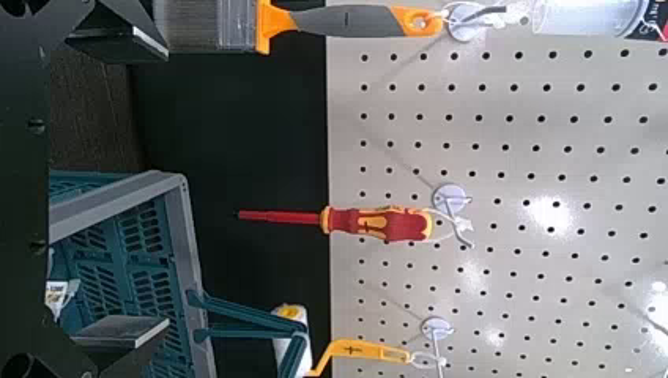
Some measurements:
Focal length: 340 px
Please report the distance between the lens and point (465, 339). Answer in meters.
0.43 m.
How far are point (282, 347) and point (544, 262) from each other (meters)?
0.31 m.
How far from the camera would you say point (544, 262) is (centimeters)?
38 cm.
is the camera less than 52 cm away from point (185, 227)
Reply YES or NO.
YES.
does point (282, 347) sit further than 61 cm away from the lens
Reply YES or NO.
NO.
